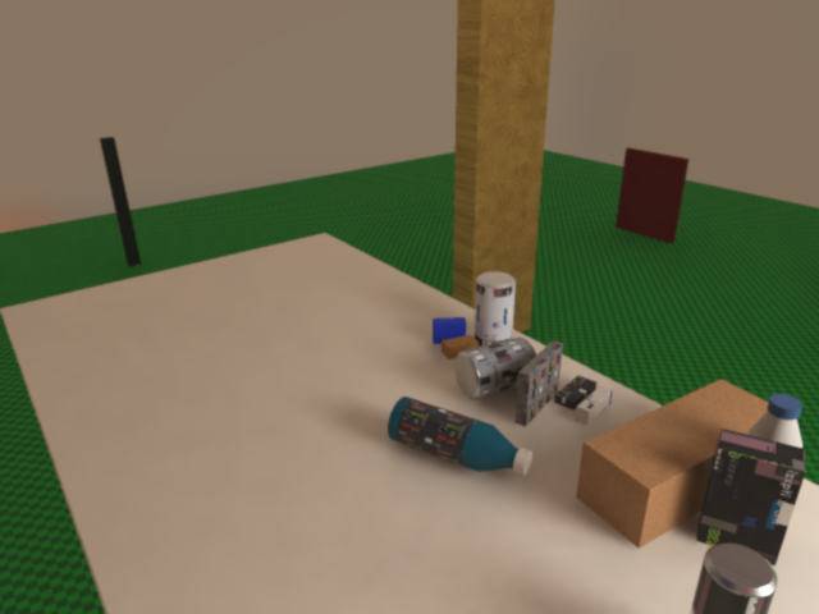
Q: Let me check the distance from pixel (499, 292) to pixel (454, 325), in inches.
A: 4.2
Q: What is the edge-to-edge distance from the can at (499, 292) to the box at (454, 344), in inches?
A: 0.5
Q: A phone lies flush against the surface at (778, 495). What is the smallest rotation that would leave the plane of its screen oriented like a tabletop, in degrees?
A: 90
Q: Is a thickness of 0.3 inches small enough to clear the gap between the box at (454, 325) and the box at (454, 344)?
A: yes
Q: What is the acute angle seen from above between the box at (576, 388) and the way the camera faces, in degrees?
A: 41
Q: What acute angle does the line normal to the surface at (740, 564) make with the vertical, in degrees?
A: 0
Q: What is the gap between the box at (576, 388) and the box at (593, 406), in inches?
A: 0.5
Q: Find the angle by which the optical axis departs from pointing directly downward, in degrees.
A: 64
